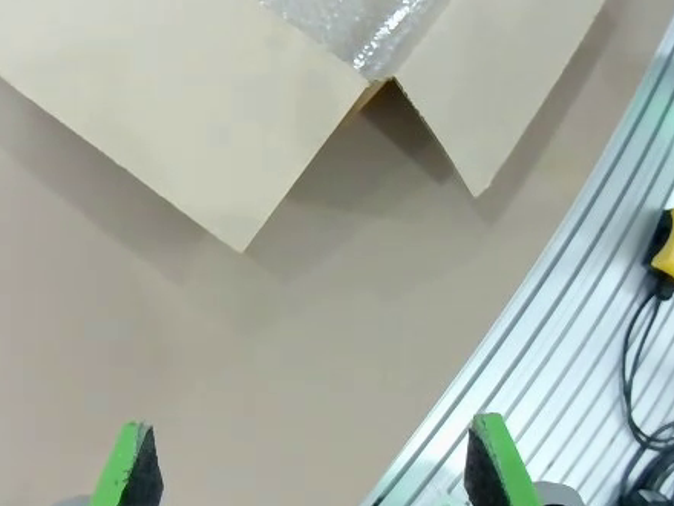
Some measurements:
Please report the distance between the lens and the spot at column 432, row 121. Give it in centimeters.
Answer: 32 centimeters.
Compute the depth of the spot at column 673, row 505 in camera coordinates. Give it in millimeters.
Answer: Roughly 611 millimeters.
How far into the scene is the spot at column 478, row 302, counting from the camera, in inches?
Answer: About 16 inches.
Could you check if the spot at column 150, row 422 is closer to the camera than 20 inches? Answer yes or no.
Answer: yes
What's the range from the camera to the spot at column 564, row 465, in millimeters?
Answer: 587 millimeters.
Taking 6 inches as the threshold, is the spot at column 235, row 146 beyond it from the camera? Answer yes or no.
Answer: yes
